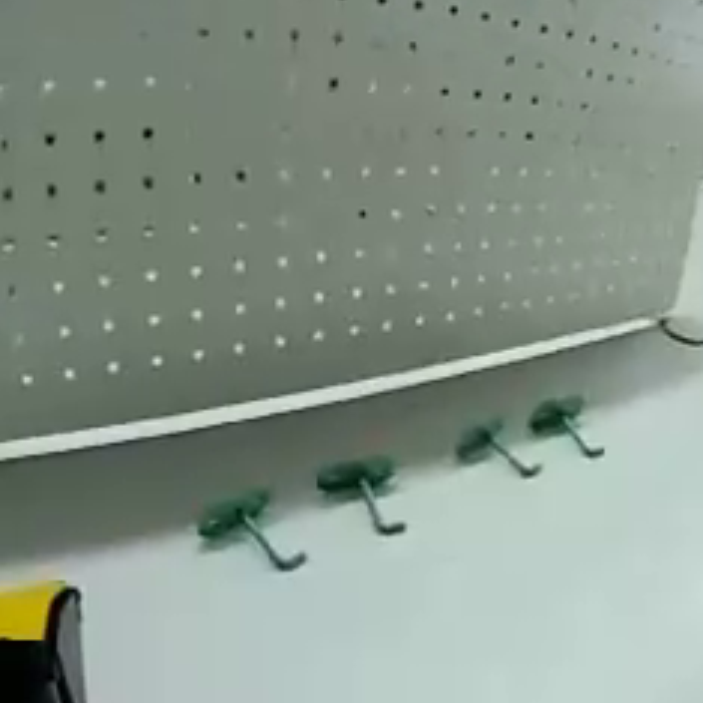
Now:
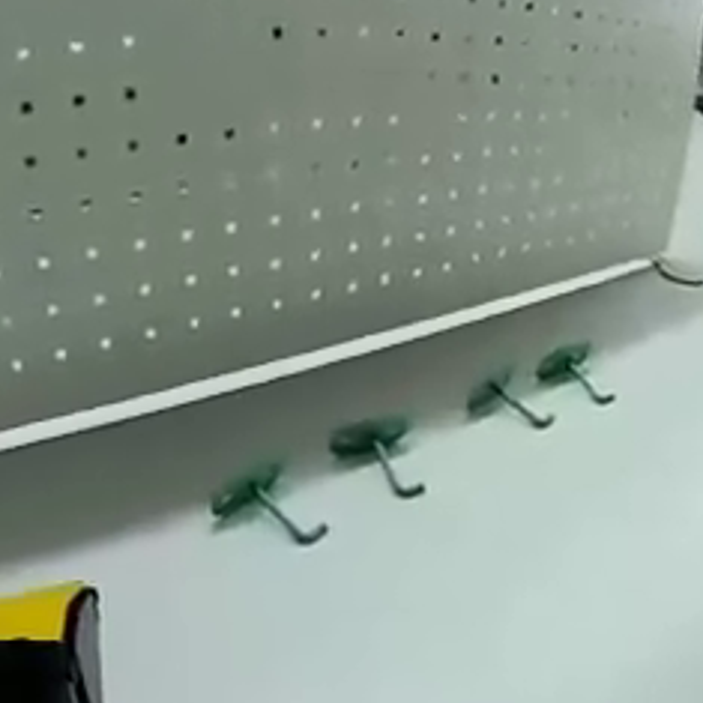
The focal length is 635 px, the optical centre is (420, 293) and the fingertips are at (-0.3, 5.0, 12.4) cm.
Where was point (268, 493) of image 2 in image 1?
[254, 520]
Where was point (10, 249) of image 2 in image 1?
[28, 271]
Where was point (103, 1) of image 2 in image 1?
[129, 41]
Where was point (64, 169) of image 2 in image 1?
[83, 199]
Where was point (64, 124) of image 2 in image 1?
[85, 156]
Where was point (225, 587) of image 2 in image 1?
[210, 607]
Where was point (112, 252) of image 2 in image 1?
[124, 281]
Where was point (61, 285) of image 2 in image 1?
[74, 309]
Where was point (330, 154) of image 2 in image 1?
[338, 201]
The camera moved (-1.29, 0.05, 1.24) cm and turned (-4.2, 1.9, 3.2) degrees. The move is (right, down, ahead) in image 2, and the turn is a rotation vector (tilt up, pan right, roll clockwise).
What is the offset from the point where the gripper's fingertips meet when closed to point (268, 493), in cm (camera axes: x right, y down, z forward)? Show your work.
Match in image 1: (254, 520)
Lens distortion: too large to triangulate
Estimated depth ~ 29.2 cm
Right of the camera ~ -7.4 cm
Down from the camera ~ 9.7 cm
Offset = (right, down, depth) - fingertips = (-7.4, 9.7, 29.2) - (-0.3, 5.0, 12.4) = (-7.1, 4.7, 16.8) cm
Between the fingers? no
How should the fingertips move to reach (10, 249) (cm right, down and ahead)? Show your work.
Match in image 1: (28, 271)
Lens distortion: too large to triangulate
Estimated depth ~ 26.0 cm
Right of the camera ~ -19.9 cm
Down from the camera ~ -2.1 cm
Offset = (right, down, depth) - fingertips = (-19.9, -2.1, 26.0) - (-0.3, 5.0, 12.4) = (-19.6, -7.1, 13.6) cm
Between the fingers? no
